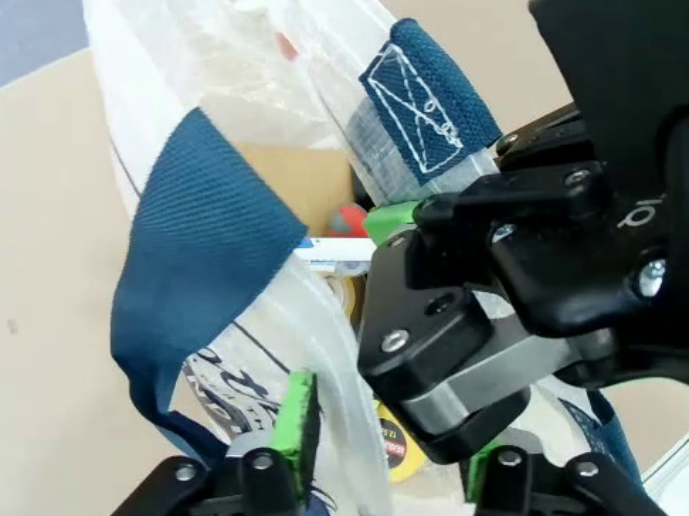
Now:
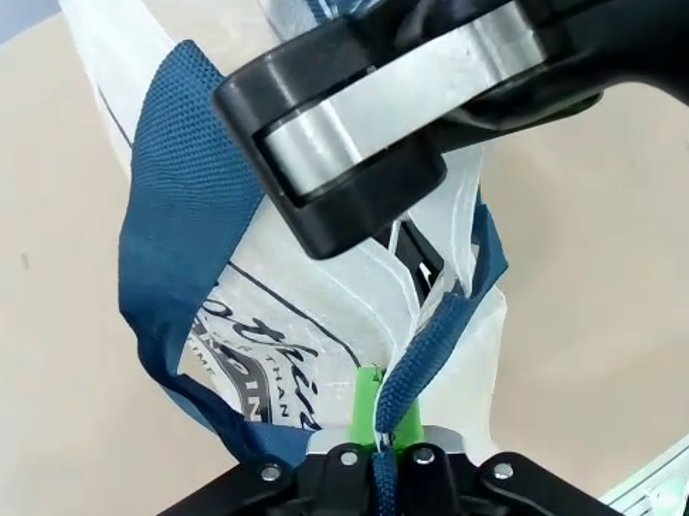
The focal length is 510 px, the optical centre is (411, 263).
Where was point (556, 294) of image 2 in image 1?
hidden
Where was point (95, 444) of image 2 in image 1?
[94, 512]
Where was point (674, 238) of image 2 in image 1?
hidden
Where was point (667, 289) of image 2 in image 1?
hidden
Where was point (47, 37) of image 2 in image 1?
[23, 96]
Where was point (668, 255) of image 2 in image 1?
hidden
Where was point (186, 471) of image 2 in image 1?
out of view
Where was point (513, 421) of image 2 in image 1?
hidden
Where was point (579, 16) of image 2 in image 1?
on the gripper
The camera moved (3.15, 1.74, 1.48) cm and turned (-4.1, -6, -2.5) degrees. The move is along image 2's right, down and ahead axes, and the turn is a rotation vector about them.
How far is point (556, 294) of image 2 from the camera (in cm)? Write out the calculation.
Match in image 1: hidden, so can't triangulate
Estimated depth ≈ 44.0 cm
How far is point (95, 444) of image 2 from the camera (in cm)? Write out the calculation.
Match in image 1: (94, 512)
Lens distortion: too large to triangulate
Estimated depth ≈ 35.2 cm
